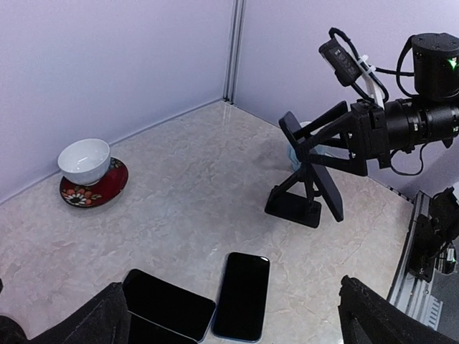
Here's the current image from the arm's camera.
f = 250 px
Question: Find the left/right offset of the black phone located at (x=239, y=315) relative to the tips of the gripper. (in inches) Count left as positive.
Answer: -0.5

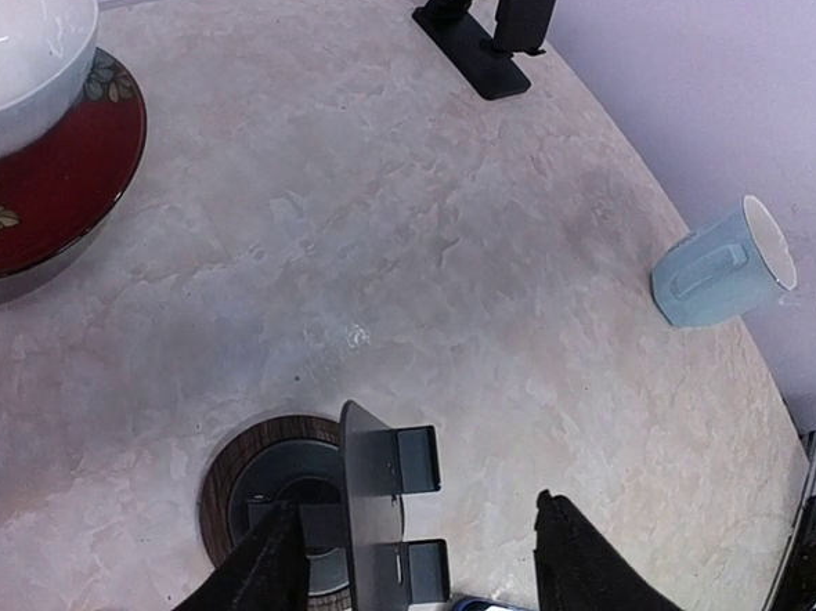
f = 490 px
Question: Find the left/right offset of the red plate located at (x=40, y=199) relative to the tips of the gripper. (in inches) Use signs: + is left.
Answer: +7.3

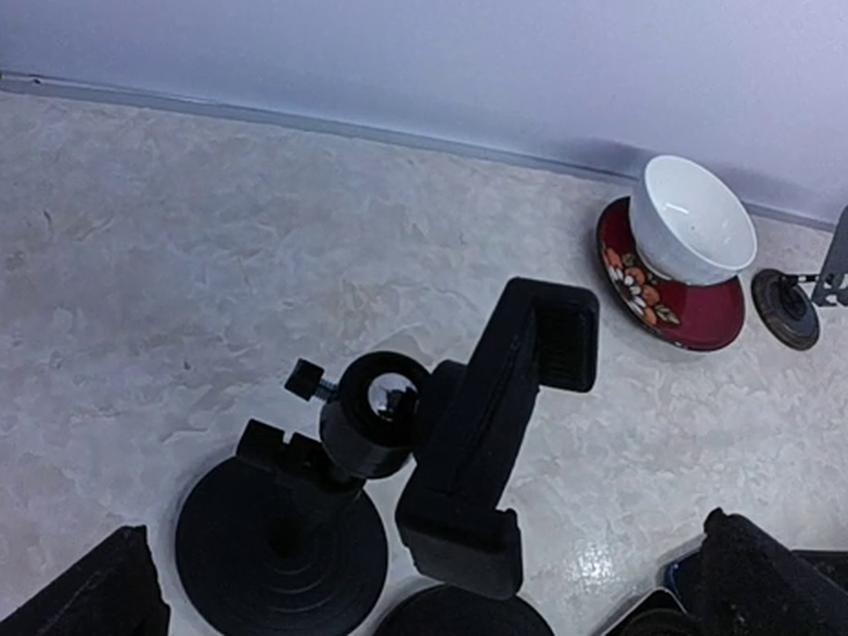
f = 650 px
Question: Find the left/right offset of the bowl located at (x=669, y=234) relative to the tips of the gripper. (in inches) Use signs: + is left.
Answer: -7.4

